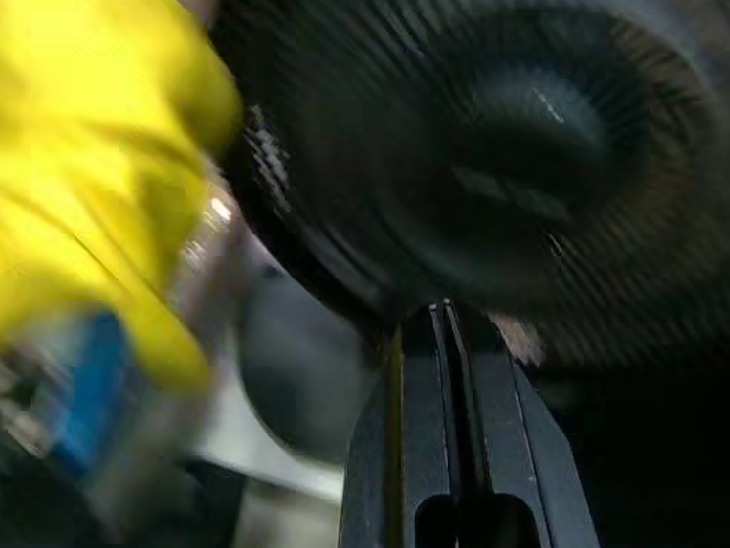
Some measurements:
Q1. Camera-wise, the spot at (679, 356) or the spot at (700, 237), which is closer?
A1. spot at (700, 237)

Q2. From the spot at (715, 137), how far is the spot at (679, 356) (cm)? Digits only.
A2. 15.8

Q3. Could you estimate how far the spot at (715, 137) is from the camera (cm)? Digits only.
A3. 24.8

